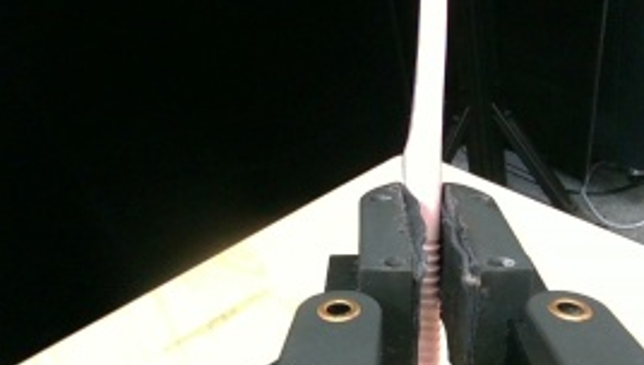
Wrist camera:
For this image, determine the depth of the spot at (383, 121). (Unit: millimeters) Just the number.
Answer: 1100
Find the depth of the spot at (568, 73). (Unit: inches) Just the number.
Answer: 44.6
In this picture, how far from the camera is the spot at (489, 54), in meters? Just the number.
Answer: 1.187
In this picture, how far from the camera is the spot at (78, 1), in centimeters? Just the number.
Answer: 74.5
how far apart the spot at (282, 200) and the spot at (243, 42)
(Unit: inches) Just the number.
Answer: 12.0
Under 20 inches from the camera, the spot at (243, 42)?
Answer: No.
